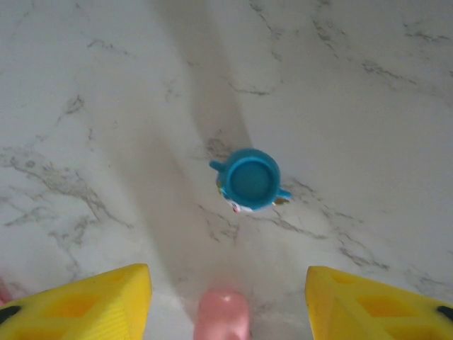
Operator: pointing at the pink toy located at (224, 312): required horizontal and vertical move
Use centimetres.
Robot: 0.2 cm left / 5.1 cm down
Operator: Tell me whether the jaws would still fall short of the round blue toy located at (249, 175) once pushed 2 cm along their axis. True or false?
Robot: True
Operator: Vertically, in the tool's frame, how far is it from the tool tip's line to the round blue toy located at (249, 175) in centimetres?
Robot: 2.2 cm up
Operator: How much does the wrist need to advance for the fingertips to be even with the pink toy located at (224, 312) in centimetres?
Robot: 2.9 cm
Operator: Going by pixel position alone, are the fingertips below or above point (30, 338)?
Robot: Above
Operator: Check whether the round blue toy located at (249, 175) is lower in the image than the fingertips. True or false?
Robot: False
